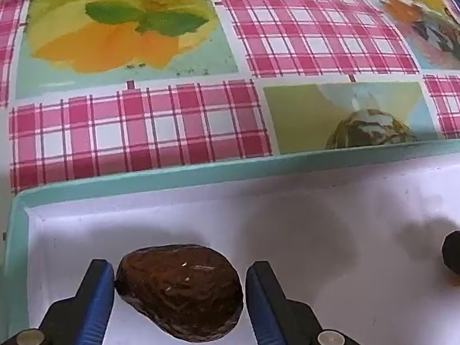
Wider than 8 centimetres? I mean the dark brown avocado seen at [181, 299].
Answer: no
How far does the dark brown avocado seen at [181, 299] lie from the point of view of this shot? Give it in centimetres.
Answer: Roughly 10.7 centimetres.
